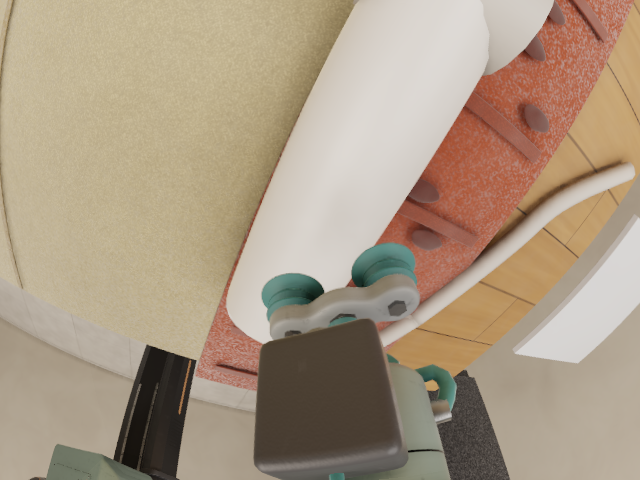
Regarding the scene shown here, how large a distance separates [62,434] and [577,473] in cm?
310.3

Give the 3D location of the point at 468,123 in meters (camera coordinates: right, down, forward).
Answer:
(0.158, -0.124, 0.286)

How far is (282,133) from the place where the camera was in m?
0.287

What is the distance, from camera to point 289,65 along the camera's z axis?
0.816 feet

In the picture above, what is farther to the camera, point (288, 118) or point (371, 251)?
point (288, 118)

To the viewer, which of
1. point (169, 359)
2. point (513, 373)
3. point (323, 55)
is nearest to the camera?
point (323, 55)

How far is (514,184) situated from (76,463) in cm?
105.0

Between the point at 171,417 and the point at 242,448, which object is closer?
the point at 171,417

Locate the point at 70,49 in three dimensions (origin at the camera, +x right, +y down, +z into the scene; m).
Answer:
(-0.261, -0.199, 0.202)

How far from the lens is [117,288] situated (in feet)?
1.294

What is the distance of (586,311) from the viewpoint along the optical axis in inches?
20.11

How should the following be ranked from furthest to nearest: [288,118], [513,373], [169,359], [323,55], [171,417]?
1. [513,373]
2. [169,359]
3. [171,417]
4. [288,118]
5. [323,55]

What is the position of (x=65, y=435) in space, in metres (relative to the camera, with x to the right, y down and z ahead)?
(-1.793, 1.377, 1.324)

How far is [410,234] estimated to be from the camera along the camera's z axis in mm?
367

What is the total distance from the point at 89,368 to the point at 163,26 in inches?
103.54

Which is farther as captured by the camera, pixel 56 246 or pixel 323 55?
pixel 56 246

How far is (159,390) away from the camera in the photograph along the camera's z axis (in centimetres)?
81.9

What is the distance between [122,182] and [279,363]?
0.330m

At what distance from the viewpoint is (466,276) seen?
0.402 metres

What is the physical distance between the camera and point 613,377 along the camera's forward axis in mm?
870

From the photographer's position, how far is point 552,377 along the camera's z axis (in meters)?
1.197

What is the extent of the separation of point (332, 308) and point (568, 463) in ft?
5.819

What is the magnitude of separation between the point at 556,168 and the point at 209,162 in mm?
442
